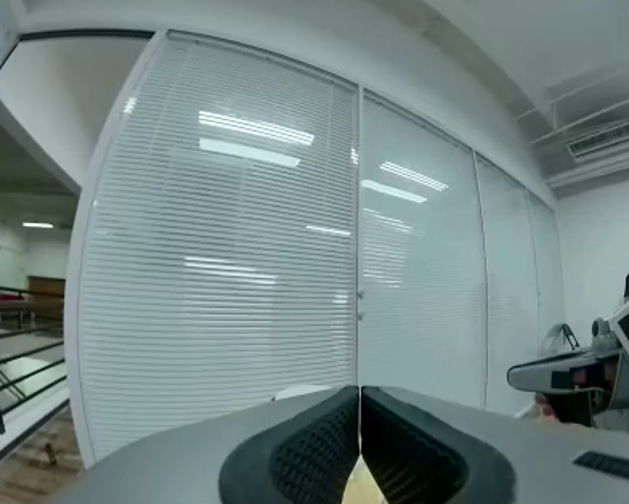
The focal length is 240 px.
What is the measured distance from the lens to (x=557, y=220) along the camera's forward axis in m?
2.496

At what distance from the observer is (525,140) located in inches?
93.90

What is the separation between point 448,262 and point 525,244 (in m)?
1.370

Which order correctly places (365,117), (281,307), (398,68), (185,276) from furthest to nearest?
(398,68), (365,117), (281,307), (185,276)

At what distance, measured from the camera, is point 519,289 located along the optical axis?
170.9cm

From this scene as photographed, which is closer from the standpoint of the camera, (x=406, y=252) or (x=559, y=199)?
(x=406, y=252)

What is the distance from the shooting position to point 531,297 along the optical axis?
5.913 feet

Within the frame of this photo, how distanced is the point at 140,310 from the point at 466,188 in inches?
81.97

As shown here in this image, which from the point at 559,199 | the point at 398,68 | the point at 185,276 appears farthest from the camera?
the point at 559,199

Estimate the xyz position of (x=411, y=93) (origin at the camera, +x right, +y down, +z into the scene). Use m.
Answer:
(0.682, -1.209, 1.553)

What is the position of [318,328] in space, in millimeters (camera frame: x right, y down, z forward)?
(12, 327, 1012)

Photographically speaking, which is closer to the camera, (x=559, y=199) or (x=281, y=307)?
(x=281, y=307)

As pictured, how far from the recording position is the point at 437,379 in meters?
1.186

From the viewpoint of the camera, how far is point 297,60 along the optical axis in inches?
47.85

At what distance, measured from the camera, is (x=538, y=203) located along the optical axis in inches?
88.40

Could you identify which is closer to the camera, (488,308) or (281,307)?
(281,307)

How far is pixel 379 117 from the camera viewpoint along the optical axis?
1.379 meters

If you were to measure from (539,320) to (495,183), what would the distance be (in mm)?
1558

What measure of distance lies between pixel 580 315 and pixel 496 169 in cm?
246.5

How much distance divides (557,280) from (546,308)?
67.2cm

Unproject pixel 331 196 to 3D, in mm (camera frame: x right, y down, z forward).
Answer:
(78, -268, 1157)

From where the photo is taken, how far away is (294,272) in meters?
1.025

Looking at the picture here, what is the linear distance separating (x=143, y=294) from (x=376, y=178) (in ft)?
3.923
